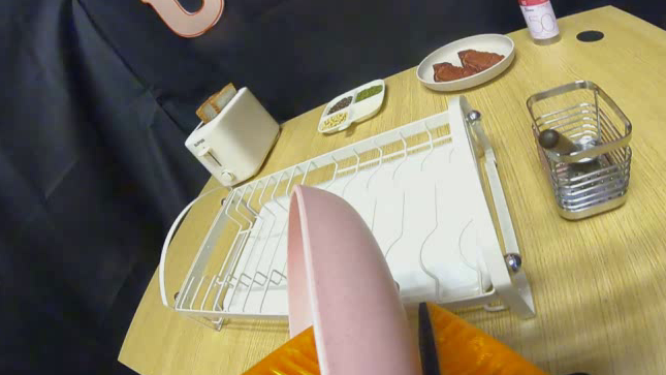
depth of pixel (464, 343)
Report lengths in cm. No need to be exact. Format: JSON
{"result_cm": 10}
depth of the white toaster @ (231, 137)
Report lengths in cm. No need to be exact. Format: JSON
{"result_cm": 66}
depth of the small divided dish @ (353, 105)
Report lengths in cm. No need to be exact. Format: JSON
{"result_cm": 68}
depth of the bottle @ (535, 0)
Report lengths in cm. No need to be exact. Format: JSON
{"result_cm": 41}
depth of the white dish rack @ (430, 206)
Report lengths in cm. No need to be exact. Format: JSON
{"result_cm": 36}
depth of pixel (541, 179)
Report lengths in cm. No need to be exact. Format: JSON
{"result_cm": 30}
